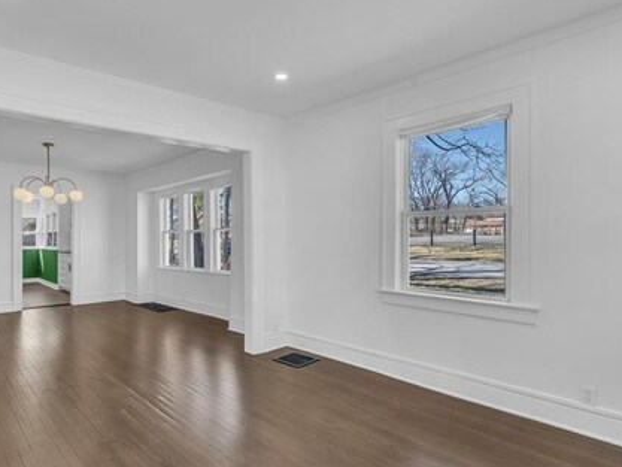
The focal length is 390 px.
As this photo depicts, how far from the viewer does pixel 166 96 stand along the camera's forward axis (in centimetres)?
368

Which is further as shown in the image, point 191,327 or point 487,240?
point 191,327

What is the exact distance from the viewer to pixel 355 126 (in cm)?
411

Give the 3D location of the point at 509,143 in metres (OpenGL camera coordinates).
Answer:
(1.50, 0.69, -3.17)

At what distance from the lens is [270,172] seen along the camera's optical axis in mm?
4683

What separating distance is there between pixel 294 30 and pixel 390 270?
7.38 ft

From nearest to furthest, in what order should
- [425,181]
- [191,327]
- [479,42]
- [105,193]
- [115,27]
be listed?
1. [115,27]
2. [479,42]
3. [425,181]
4. [191,327]
5. [105,193]

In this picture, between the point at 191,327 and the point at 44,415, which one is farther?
the point at 191,327

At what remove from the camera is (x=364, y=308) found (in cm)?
404

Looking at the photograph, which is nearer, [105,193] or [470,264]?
[470,264]

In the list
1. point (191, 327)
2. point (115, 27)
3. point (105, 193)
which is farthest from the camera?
point (105, 193)

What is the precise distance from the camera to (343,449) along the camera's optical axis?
8.19 ft

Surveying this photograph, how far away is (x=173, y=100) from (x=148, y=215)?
15.2ft

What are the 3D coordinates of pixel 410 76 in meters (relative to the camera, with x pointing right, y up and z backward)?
(0.88, 1.41, -3.64)

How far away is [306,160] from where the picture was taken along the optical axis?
4590 mm

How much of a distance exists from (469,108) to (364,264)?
1691 mm

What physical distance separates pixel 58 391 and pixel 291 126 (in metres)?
3.63

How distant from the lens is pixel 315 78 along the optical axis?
3607mm

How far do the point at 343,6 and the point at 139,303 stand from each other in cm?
683

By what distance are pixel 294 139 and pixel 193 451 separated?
3452 millimetres

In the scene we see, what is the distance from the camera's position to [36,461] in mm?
2203

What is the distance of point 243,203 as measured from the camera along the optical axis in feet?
14.9

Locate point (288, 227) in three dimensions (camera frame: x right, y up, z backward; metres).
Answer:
(-0.30, 0.07, -4.79)
